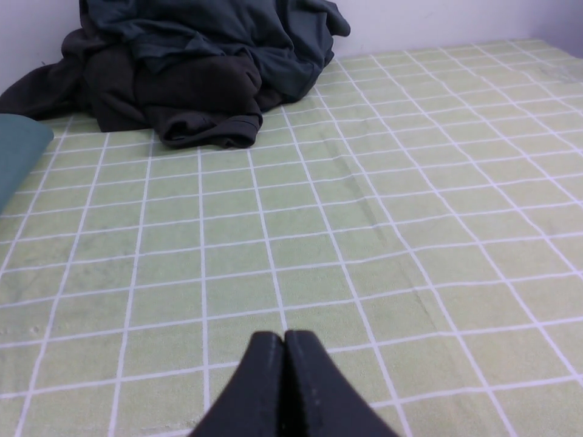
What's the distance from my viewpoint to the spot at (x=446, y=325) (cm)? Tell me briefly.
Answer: The distance from the camera to the spot at (x=446, y=325) is 32.6cm.
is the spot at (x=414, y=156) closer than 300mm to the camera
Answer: no
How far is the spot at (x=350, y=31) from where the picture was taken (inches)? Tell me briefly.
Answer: From the viewpoint of this photo, the spot at (x=350, y=31) is 29.2in away.
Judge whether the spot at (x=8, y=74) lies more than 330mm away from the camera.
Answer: yes
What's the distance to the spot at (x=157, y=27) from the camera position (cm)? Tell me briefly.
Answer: The spot at (x=157, y=27) is at a depth of 56.4cm.
